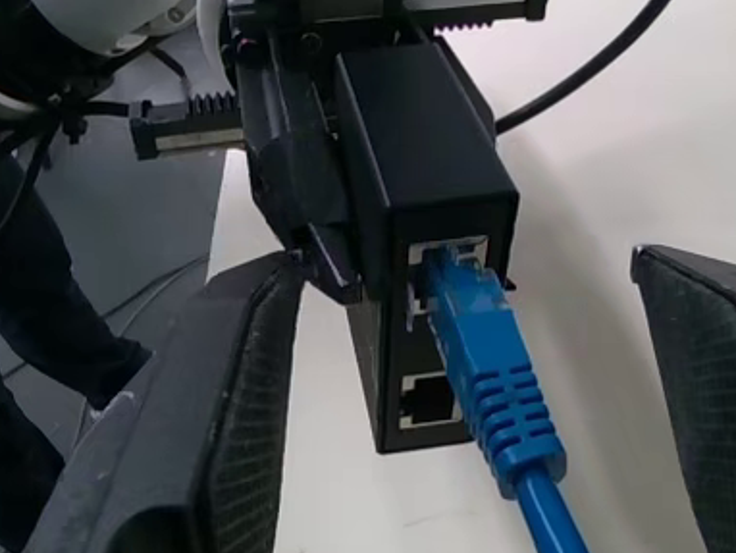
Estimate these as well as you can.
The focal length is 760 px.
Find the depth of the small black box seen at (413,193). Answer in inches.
4.3
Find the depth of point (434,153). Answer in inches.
4.6
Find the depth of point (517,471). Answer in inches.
3.7
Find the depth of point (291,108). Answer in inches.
5.4
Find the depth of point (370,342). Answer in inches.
5.2
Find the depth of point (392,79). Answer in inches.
5.0
